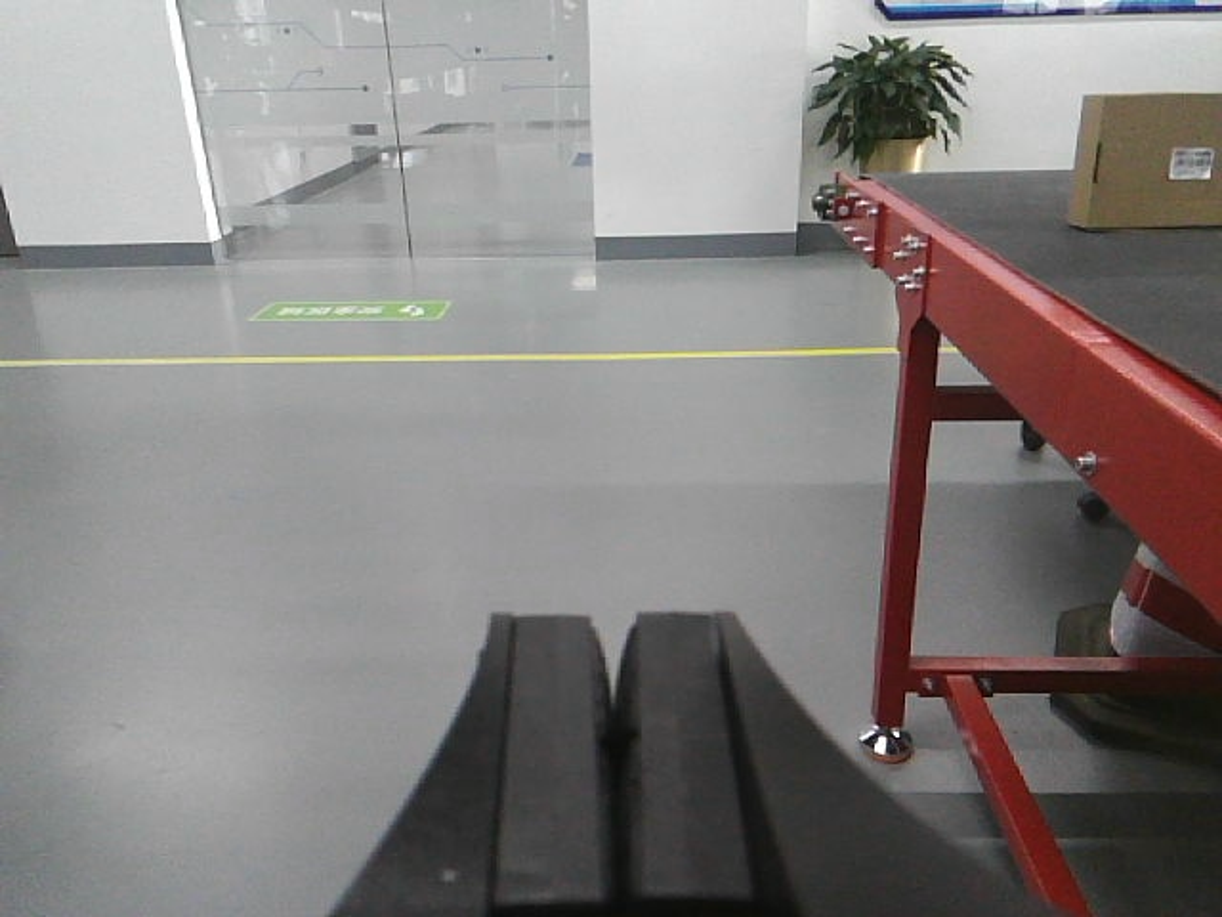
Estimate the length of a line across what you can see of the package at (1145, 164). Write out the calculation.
True size ≈ 15.4 cm
Opposite edges: (1145, 94), (1145, 226)
Size in pixels = 226 − 94 = 132 px
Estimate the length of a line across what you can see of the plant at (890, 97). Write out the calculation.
True size ≈ 41.8 cm
Opposite edges: (890, 39), (890, 138)
Size in pixels = 138 − 39 = 99 px
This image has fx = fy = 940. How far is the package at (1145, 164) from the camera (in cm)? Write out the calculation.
Distance from the camera = focal length × true size / size in pixels = 940 × 15.4 / 132 = 109.7 cm
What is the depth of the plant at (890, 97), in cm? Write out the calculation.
Distance from the camera = focal length × true size / size in pixels = 940 × 41.8 / 99 = 396.9 cm
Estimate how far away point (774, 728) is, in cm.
9.6
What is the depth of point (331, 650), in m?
1.65
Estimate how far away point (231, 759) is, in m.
1.42
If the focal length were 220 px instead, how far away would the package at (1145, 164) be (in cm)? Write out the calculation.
Distance from the camera = focal length × true size / size in pixels = 220 × 15.4 / 132 = 25.7 cm
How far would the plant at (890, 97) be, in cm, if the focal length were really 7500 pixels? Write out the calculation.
Distance from the camera = focal length × true size / size in pixels = 7500 × 41.8 / 99 = 3166.7 cm
